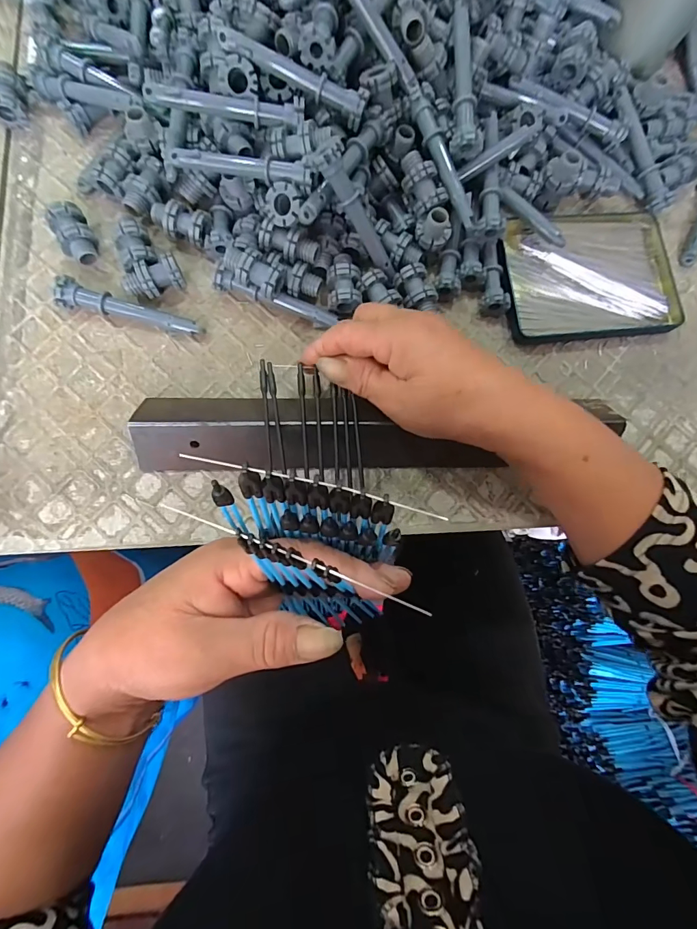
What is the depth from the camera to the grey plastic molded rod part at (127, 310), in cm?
28.2
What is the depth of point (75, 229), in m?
0.274
